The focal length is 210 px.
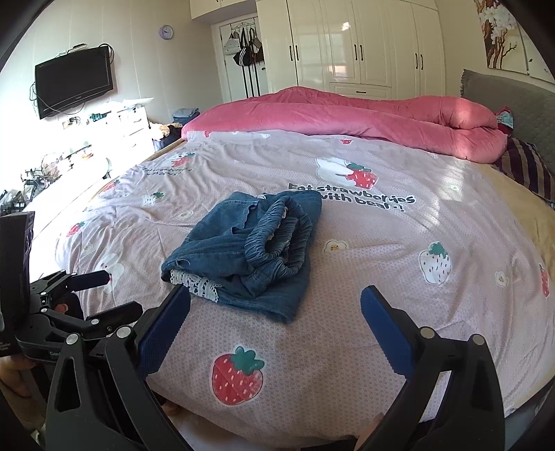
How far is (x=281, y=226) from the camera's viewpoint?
256 mm

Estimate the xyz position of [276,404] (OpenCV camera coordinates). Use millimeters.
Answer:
(1, 164, 148)

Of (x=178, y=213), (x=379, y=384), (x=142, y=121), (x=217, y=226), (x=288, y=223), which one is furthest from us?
(x=142, y=121)

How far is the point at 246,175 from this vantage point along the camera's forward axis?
508mm

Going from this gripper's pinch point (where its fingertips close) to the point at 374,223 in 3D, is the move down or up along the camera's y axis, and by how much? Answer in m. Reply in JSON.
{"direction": "up", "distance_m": 0.045}

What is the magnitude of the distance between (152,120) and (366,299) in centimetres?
254.3

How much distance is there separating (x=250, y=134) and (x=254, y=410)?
810 millimetres

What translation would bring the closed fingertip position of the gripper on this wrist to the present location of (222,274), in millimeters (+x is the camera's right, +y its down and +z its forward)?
(-57, 12, 87)

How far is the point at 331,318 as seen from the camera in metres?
0.202

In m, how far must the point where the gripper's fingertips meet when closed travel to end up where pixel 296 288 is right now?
0.099

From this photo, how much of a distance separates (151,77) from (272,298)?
102.74 inches

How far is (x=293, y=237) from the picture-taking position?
26.1 centimetres

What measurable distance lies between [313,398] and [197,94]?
3.301 m

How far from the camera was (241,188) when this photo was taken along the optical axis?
456 millimetres

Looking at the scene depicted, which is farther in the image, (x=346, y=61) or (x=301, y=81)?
(x=301, y=81)

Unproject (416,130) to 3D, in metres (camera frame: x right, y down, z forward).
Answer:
(0.513, -0.356, 0.589)

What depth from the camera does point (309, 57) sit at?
196.1cm

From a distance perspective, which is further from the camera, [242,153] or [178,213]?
[242,153]

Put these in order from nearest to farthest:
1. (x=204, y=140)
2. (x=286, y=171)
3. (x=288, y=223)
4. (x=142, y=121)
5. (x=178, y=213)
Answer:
(x=288, y=223) < (x=178, y=213) < (x=286, y=171) < (x=204, y=140) < (x=142, y=121)

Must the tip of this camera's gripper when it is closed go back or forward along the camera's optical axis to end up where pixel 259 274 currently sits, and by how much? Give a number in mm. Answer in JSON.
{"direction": "forward", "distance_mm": 94}

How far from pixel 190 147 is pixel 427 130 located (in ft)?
3.160

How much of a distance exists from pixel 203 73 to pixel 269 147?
9.642 feet

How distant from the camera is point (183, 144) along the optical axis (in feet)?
3.139

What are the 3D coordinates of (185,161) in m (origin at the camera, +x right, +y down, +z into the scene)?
(-0.313, -0.233, 0.672)

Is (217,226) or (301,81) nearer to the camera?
(217,226)

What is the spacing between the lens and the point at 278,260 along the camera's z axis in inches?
8.59

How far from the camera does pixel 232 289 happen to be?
22.0cm
